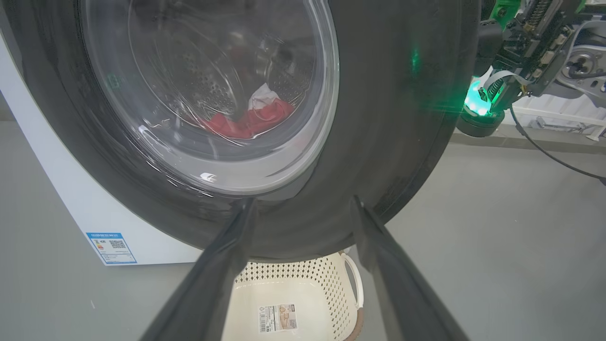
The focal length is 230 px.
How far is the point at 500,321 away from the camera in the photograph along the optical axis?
55.8 cm

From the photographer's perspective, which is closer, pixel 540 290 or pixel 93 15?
pixel 93 15

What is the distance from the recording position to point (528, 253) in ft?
2.472

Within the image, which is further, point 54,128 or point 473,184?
point 473,184

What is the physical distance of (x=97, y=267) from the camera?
21.29 inches

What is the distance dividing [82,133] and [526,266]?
1.145 m

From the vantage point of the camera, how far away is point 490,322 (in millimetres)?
555

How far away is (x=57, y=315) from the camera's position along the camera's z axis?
44.6 cm

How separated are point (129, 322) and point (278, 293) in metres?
0.315

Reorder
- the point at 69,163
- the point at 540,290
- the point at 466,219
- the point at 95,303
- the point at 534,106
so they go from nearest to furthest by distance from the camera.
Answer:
the point at 69,163 < the point at 95,303 < the point at 540,290 < the point at 466,219 < the point at 534,106

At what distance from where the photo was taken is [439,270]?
0.663 meters

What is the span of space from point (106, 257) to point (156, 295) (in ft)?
0.465

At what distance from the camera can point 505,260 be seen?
2.349 feet

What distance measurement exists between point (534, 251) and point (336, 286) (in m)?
0.780

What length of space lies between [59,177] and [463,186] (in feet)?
4.362

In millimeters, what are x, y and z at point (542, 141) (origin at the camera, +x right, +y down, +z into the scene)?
(1563, -276, 1430)

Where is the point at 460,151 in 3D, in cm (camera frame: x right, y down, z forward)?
(92.6, -18.8, 133.5)

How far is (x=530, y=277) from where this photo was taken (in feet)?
2.209

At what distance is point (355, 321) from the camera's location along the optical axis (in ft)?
1.297

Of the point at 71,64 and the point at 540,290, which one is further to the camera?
the point at 540,290

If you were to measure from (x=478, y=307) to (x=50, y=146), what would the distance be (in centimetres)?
97.0

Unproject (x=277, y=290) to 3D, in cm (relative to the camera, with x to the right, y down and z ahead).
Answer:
(-6.4, 25.9, 55.0)

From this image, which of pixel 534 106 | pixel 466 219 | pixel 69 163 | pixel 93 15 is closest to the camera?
pixel 93 15
